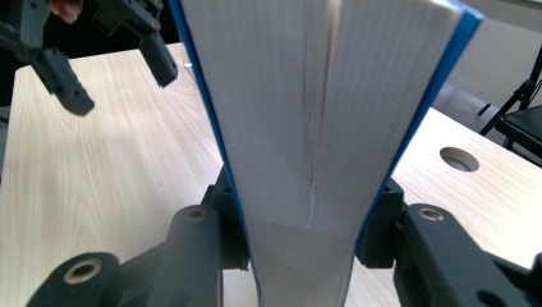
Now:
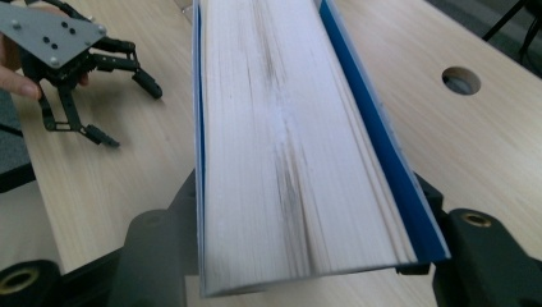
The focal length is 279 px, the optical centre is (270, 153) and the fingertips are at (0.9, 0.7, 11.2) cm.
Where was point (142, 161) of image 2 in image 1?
[126, 204]
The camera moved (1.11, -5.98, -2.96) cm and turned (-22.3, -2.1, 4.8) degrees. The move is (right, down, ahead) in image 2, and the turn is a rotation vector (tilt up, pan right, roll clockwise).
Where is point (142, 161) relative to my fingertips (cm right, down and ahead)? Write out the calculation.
Match in image 1: (126, 204)
Lens distortion: small
Corrected for the turn = (126, 204) rotated by (22.3, 2.1, -4.8) degrees = (139, 106)
Disparity in y = 106 - 161 = -55 px
Pixels from centre = 106 - 153 = -47 px
Depth = (focal length * move down - pixels from centre * move ahead) / disparity = (279 * (-5.98) - (-47) * (-2.96)) / (-55) = (-1668.42 - 139.12) / (-55) = -1807.54 / (-55) = 32.9 cm
Right of the camera = (x - centre x) * depth / focal length = (142 - 270) * 32.9 / 279 = -15.1 cm
Down from the camera = (y - centre y) * depth / focal length = (161 - 153) * 32.9 / 279 = 0.9 cm
Offset = (right, down, depth) - fingertips = (-15.1, 0.9, 32.9) - (0.9, 0.7, 11.2) = (-16.0, 0.2, 21.7) cm
Between the fingers? no
